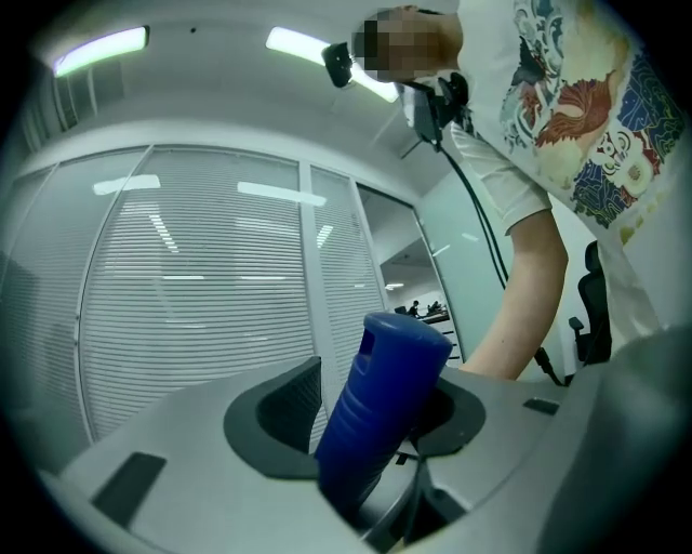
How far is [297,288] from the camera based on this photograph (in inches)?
34.34

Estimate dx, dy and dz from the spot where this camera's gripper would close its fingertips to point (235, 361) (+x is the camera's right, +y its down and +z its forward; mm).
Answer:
(-528, 328, 486)

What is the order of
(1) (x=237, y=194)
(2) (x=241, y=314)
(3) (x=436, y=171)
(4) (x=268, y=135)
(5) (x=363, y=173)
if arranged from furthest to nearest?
(3) (x=436, y=171) → (5) (x=363, y=173) → (4) (x=268, y=135) → (1) (x=237, y=194) → (2) (x=241, y=314)

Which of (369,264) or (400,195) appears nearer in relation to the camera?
(369,264)

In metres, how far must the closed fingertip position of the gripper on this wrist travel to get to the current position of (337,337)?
0.831

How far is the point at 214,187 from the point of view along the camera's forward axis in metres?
0.788

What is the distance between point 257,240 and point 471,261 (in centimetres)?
197.9

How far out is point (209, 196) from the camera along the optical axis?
75.6cm

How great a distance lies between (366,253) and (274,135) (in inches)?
56.93

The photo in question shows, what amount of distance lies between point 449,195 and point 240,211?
7.040 feet

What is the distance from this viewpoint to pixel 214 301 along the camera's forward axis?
636 mm

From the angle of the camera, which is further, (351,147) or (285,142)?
(351,147)

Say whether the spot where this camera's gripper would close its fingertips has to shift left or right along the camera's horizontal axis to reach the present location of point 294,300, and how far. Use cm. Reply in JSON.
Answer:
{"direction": "left", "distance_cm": 30.8}

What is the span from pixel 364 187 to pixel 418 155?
189.5 cm

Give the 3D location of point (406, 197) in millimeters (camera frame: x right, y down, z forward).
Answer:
(713, -1037, 1938)

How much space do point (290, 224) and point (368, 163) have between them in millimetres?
1465

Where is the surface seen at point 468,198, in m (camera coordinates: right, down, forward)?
(1.335, -0.895, 1.514)

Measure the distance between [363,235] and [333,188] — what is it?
1.623 feet

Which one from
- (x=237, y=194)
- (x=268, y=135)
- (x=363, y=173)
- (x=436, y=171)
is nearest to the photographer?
(x=237, y=194)

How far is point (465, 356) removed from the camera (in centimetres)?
155.7

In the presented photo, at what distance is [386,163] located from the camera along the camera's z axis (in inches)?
81.96

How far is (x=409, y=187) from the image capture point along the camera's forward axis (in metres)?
2.139

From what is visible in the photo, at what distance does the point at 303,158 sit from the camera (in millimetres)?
1217

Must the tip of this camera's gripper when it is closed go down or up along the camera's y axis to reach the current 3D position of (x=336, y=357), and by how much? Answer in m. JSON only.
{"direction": "down", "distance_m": 0.386}

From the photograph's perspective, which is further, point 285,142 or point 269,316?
point 285,142

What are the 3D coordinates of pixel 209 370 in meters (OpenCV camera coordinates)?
(-0.620, 0.409, 0.522)

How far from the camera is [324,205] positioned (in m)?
1.185
